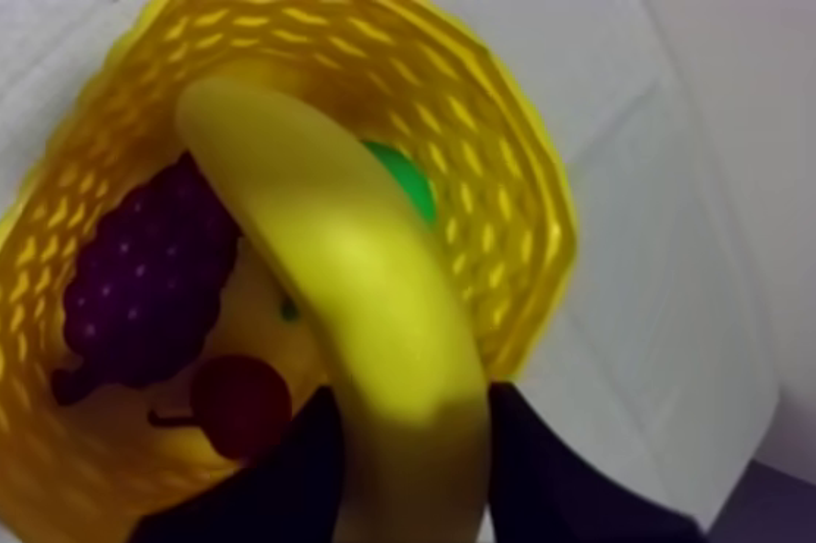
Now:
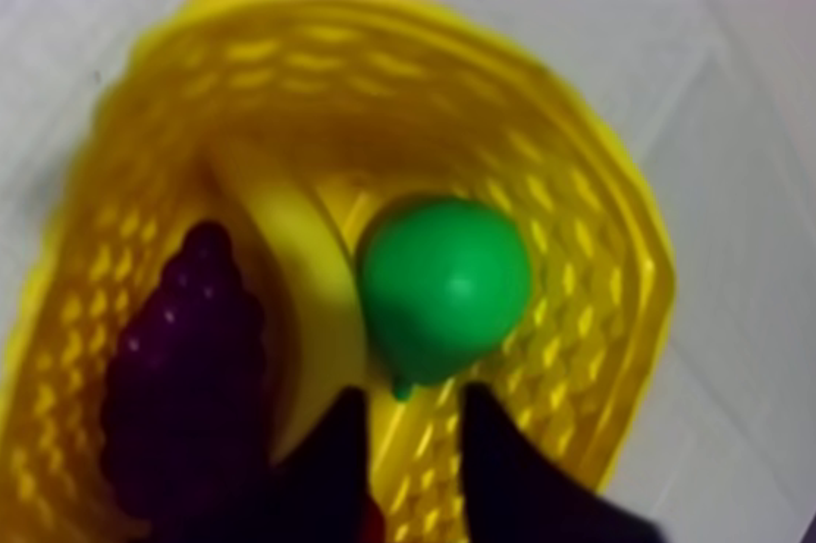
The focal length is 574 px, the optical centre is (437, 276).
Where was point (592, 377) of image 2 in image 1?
[495, 323]
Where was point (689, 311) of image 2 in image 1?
[599, 304]
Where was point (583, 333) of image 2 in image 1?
[493, 285]
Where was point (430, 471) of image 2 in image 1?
hidden
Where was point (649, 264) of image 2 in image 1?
[556, 229]
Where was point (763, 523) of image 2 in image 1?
hidden
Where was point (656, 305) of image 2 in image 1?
[558, 265]
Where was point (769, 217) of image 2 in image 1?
[690, 235]
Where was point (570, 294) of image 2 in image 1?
[486, 251]
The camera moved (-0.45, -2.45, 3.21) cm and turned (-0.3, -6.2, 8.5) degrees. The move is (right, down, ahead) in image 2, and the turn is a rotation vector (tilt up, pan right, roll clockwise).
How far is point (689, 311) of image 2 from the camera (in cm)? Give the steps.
In image 1: (599, 304)
Lens distortion: too large to triangulate
Estimated depth ~ 32.7 cm
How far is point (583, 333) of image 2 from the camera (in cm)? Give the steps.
In image 1: (493, 285)
Lens distortion: small
With the camera's turn undone = (493, 285) rotated by (0.3, 6.2, -8.5) degrees = (557, 269)
Parallax in y = 269 - 333 = -64 px
Pixels from centre = 269 - 276 = -7 px
Depth = (focal length * move down - pixels from centre * move ahead) / parallax = (574 * (-2.45) - (-7) * 3.21) / (-64) = (-1406.3 - (-22.47)) / (-64) = -1383.83 / (-64) = 21.6 cm
